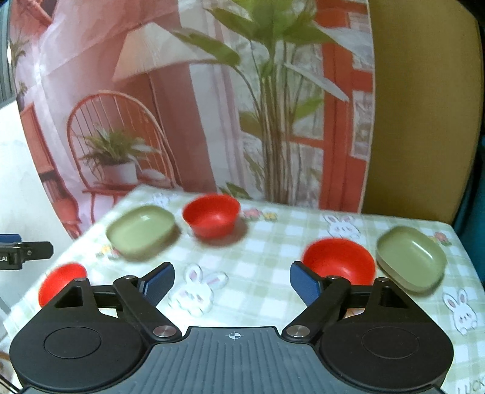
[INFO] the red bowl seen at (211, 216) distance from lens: 0.509 meters.
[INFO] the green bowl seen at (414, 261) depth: 0.332 meters.
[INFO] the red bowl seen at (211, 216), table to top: 0.046 meters.
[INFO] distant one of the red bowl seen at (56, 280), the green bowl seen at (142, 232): The green bowl.
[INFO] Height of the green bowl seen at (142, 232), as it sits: 0.035 meters.
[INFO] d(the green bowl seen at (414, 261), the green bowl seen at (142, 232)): 0.583 meters.
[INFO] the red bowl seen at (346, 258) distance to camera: 0.346 meters.
